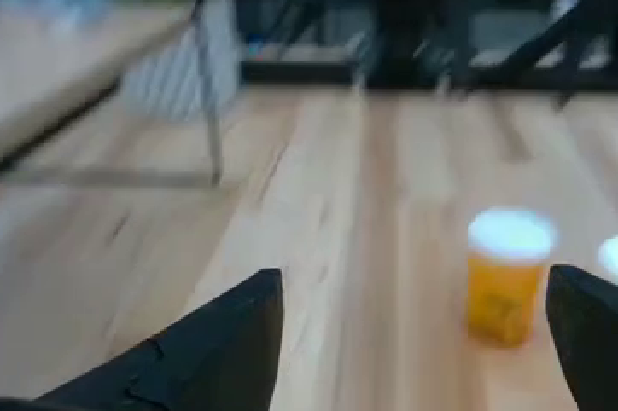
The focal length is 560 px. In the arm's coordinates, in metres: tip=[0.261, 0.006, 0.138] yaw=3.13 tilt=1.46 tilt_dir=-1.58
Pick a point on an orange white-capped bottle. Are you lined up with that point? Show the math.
Orange white-capped bottle: at (513, 234)
Going straight down, the gripper lands: below the picture
Gap right in the picture ≈ 0.069 m
Gap up in the picture ≈ 0.165 m
Picture right, in the arm's axes = (cos(yaw), sin(yaw)) = (cos(3.13), sin(3.13)) = (-1.000, 0.012)
Picture up, in the arm's axes = (-sin(yaw), cos(yaw)) = (-0.012, -1.000)
Move = gap right · picture right + gap up · picture up = 0.069 · (-1.000, 0.012) + 0.165 · (-0.012, -1.000) = (-0.071, -0.164) m
Goal = tip + move = (0.261, 0.006) + (-0.071, -0.164) = (0.190, -0.158) m
Distance to move = √((-0.071)² + (-0.164)²) = 0.179 m
Lined up (within 0.02 m)? 0.179 ≥ 0.02, so no
